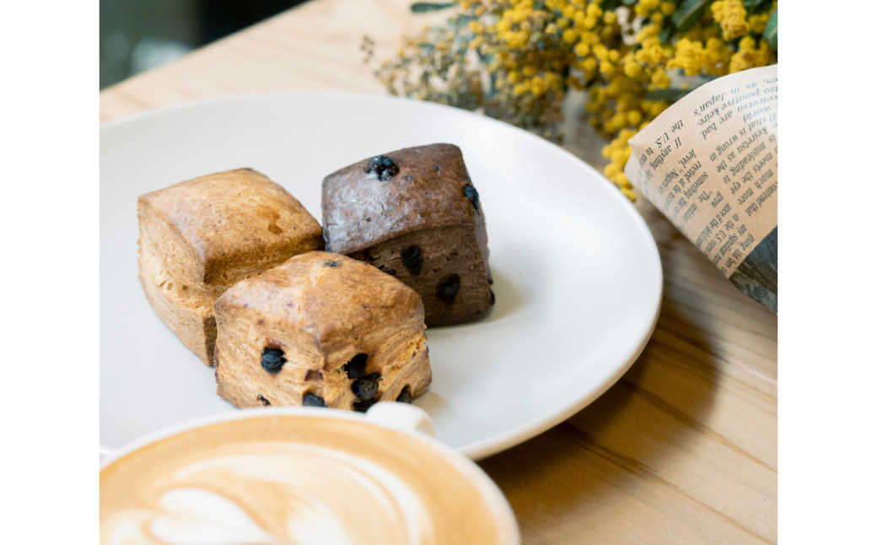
> distance camera the plain scone at 320,336
35.4 centimetres.
> Give the depth of the cup handle relative to the camera.
It's 28.3 centimetres away.
> I need to know if the spot at pixel 694,457 is closer than 20 centimetres to the camera.
No
> How much distance lies between the cappuccino at 300,486 and the cup handle at 400,417, point to point?
3.0 centimetres
> Tell me the distance from the viewpoint to the cappuccino.
Estimated at 27.0 centimetres.
